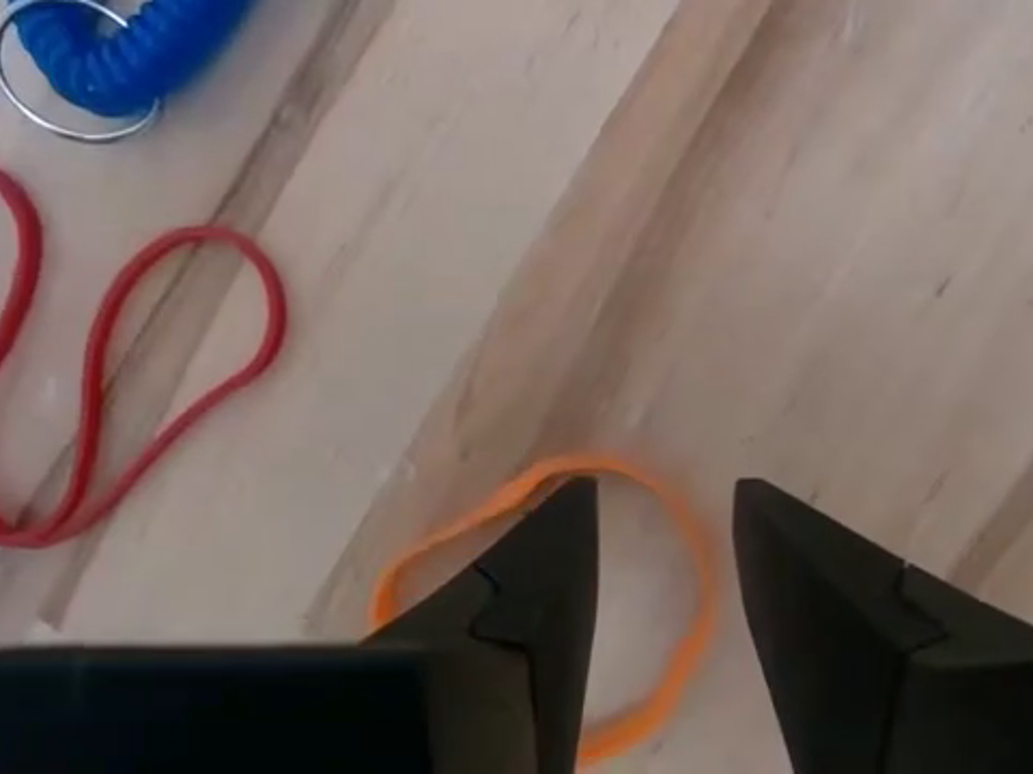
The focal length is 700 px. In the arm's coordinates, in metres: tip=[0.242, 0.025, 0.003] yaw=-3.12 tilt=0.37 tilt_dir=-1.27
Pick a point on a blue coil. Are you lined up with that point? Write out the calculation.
Blue coil: pixel (119, 52)
Where the gripper would land: (672, 502)
Offset right in the picture: about -0.090 m
Offset up in the picture: about 0.077 m
Picture right, in the arm's axes = (cos(yaw), sin(yaw)) = (cos(-3.12), sin(-3.12)) = (-1.000, -0.022)
Picture up, in the arm's axes = (-sin(yaw), cos(yaw)) = (0.022, -1.000)
Move = offset right * picture right + offset up * picture up = -0.090 * (-1.000, -0.022) + 0.077 * (0.022, -1.000) = (0.092, -0.075) m
Target = tip + move = (0.242, 0.025) + (0.092, -0.075) = (0.334, -0.050) m
Distance to move = sqrt(0.092^2 + (-0.075)^2) = 0.119 m
Lined up (within 0.02 m)? 0.119 >= 0.02, so no
